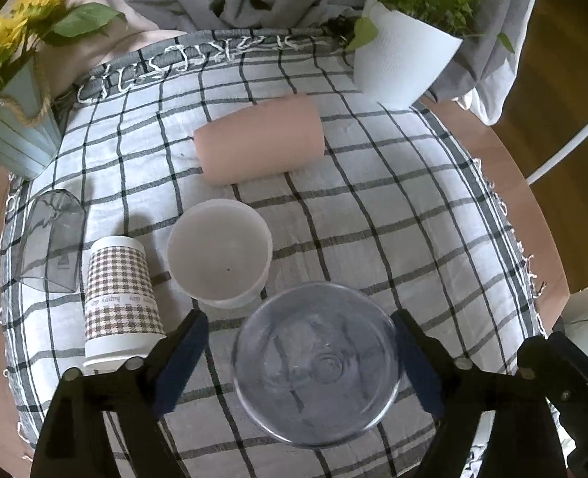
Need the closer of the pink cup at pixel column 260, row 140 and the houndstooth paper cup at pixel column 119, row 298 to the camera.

the houndstooth paper cup

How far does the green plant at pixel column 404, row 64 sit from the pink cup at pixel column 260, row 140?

Looks like 0.231 m.

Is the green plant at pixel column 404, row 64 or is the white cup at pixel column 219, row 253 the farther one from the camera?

It's the green plant.

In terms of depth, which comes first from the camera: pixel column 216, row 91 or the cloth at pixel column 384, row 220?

The cloth at pixel column 384, row 220 is in front.

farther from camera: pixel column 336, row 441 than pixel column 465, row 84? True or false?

False

